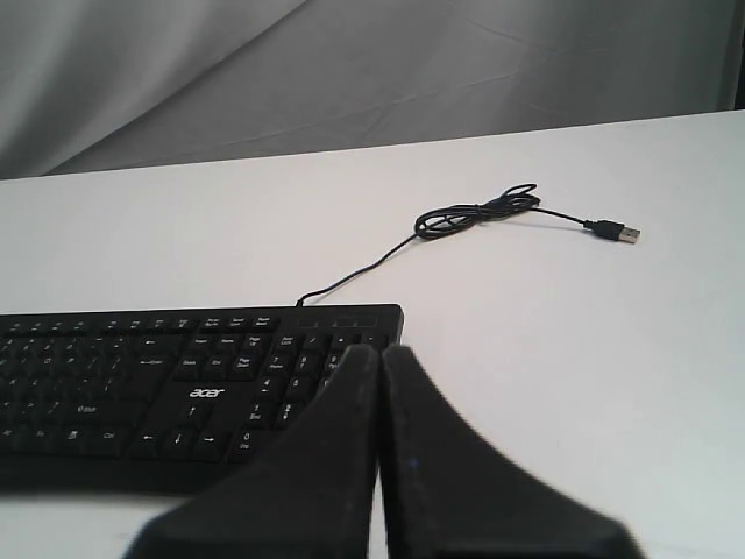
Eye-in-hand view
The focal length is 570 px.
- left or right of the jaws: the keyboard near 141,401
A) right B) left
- B
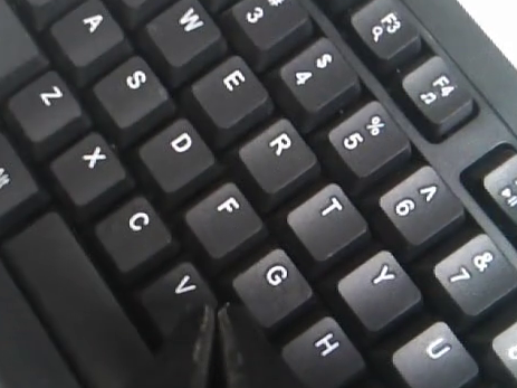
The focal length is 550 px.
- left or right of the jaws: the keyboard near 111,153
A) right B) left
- B
